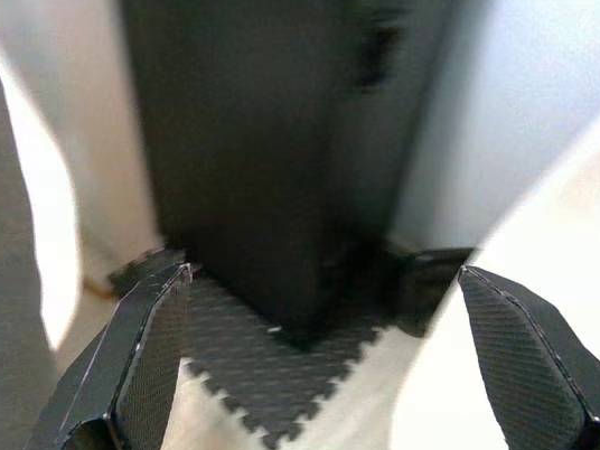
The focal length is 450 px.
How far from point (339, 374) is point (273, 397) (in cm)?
13.2

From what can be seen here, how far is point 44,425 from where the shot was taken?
0.064m

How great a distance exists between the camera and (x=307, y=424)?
0.793 metres

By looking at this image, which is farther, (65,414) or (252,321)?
(252,321)

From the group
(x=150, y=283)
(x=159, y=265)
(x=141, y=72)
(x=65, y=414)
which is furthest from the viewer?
(x=159, y=265)

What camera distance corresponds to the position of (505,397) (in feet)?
0.299

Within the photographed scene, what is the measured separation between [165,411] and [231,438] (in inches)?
30.19

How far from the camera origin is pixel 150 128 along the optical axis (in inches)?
31.92

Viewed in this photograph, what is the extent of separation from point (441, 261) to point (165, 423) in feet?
2.564

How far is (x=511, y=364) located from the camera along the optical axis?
9.0cm

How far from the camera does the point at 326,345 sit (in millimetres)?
887

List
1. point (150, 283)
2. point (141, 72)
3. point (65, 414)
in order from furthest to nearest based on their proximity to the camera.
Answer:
1. point (141, 72)
2. point (150, 283)
3. point (65, 414)

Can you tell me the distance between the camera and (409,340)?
0.928m

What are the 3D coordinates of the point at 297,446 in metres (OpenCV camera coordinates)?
(-0.005, 0.376, 0.769)

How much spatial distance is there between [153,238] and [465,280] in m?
0.950

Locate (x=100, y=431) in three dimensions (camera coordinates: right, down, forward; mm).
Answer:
(-29, 30, 65)

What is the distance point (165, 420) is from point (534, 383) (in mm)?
69

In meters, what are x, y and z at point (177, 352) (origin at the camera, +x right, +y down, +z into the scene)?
(-0.027, 0.028, 0.099)

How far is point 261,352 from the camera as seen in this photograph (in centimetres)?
87.0

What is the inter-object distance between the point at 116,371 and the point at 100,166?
0.849m

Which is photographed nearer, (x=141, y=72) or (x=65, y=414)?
(x=65, y=414)

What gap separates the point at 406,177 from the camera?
0.850 metres
